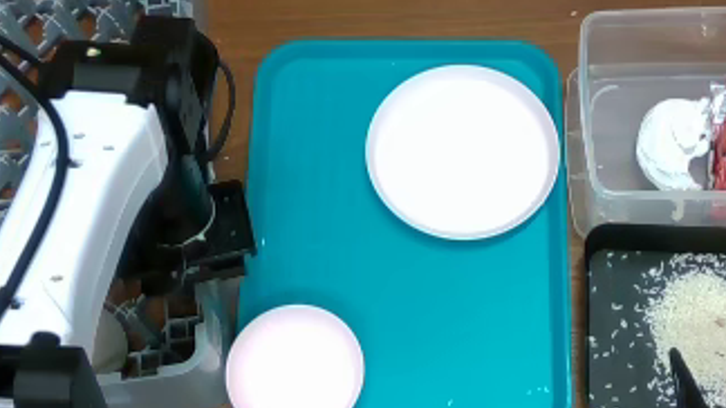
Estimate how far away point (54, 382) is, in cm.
44.5
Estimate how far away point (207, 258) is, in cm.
74.1
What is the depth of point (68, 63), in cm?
59.3
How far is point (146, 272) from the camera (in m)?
0.737
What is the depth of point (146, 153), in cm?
57.6
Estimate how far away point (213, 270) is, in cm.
75.1
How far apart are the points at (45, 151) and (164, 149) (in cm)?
7.3
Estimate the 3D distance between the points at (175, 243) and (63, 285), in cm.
23.4
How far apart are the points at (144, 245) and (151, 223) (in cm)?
5.7
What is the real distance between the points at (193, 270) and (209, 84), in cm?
13.4
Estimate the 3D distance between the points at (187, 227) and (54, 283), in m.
0.227
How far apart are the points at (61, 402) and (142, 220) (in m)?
0.271
